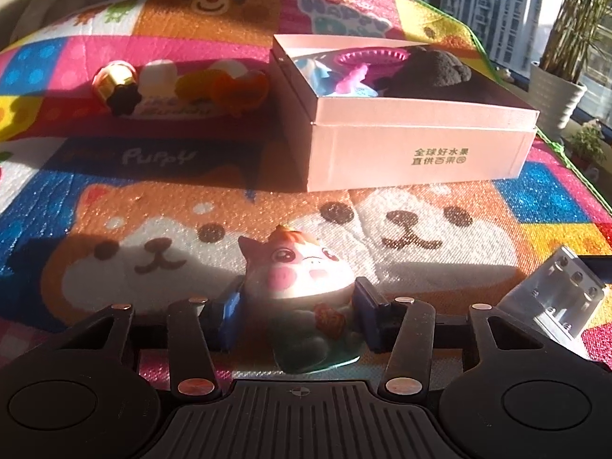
gripper aperture needed for the small figurine at column 297, row 278, in centimeters? Approximately 3.9 cm
How far back from the lens is the small figurine at column 297, row 278, in centimeters? Approximately 12.9 cm
